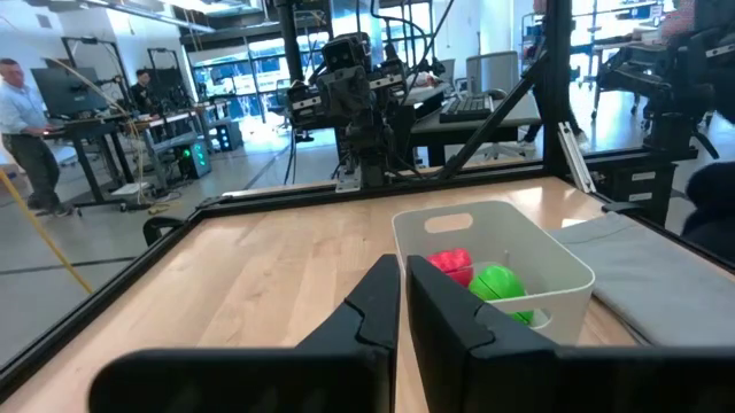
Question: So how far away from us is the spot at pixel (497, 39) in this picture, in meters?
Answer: 3.779m

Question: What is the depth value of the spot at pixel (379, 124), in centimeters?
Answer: 70.3cm

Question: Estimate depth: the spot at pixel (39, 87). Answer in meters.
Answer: 3.350m

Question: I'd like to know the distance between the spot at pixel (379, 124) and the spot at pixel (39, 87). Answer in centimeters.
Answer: 413.4cm

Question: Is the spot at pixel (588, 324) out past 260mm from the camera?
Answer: yes

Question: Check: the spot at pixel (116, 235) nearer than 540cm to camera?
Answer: yes

